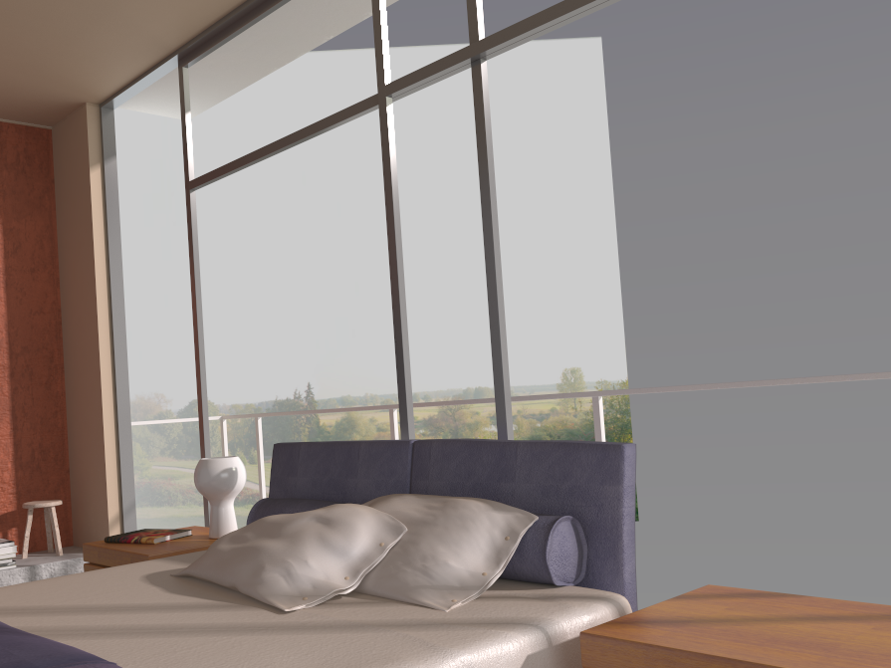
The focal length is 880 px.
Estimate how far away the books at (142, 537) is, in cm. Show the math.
Endpoints: (106, 537), (190, 535)
Actual size: about 37.3 cm
Size in the image = sqrt((190 - 106)^2 + (537 - 535)^2) = 84 px
Depth = focal length * actual size / size in the image = 880 * 37.3 / 84 = 390.8 cm
